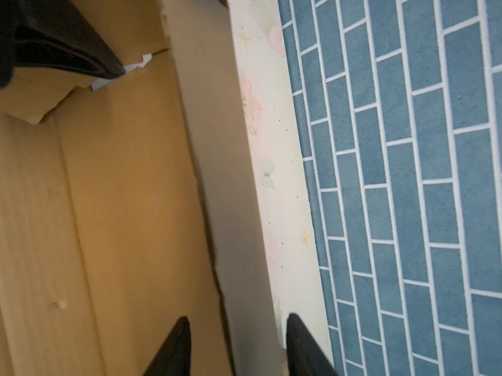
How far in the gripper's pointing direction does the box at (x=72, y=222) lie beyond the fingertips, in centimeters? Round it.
10 centimeters
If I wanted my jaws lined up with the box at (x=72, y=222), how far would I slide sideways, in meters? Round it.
0.13 meters left
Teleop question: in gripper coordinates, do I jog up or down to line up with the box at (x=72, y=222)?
down
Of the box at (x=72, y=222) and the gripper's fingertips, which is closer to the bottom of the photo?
the gripper's fingertips
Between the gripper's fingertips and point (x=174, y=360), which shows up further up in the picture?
the gripper's fingertips
